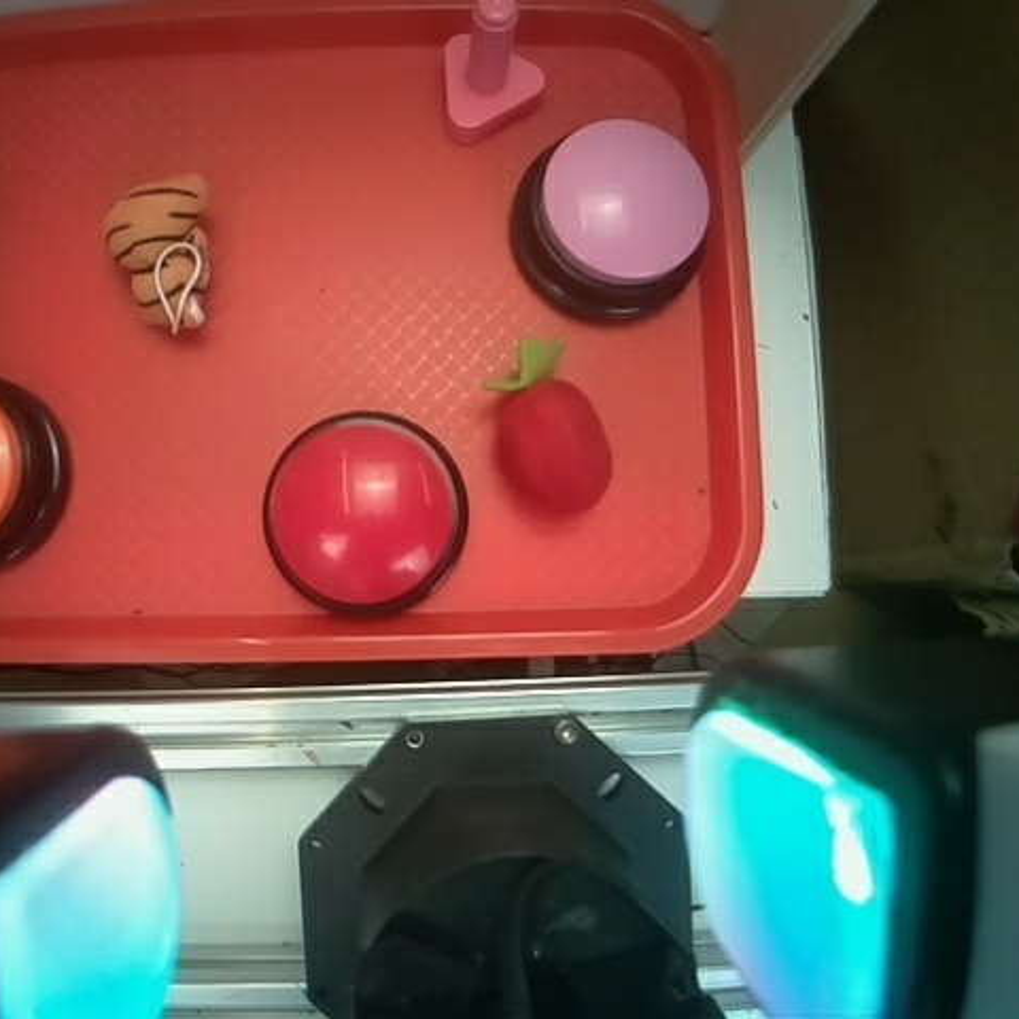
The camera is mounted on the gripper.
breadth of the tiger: 38 mm
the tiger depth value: 273 mm
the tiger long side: 57 mm
